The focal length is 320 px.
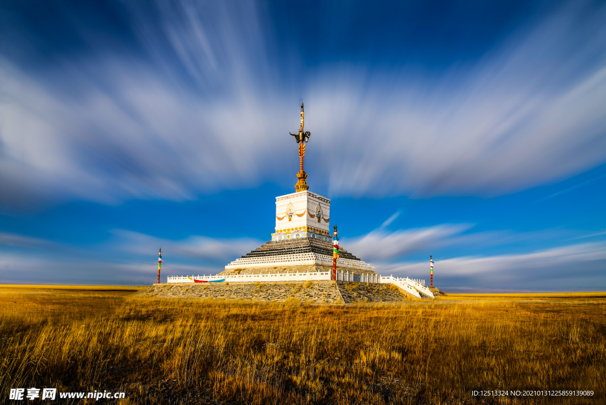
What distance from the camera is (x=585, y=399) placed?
6.02 m

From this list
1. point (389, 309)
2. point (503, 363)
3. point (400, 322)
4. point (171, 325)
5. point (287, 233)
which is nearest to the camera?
point (503, 363)

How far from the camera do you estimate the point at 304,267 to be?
41.8m

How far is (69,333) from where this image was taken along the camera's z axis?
28.4 ft

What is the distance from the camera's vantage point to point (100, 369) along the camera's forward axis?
691cm

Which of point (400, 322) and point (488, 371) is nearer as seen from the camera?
point (488, 371)

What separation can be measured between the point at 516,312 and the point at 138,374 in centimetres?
2108

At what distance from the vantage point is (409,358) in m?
8.53

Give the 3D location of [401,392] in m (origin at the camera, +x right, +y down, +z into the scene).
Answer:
(2.02, 3.89, 6.48)

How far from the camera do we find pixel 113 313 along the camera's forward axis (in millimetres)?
13078

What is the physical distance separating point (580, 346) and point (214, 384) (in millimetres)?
10821

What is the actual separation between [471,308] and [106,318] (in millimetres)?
20968

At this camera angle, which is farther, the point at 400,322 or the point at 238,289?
the point at 238,289

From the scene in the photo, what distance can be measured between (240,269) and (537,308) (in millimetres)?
36241

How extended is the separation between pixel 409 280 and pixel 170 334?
35.7 metres

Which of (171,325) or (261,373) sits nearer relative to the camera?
(261,373)

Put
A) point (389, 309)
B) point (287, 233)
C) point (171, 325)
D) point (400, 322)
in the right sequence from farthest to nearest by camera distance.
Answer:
point (287, 233), point (389, 309), point (400, 322), point (171, 325)

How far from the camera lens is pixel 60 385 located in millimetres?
5980

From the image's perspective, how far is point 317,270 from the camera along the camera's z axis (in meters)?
39.1

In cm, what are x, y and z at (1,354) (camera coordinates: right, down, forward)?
(-640, 323, 669)

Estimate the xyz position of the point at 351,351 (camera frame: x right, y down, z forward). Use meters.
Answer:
(1.42, 4.33, 9.15)

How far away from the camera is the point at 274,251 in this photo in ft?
167

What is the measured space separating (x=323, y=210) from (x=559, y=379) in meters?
55.7
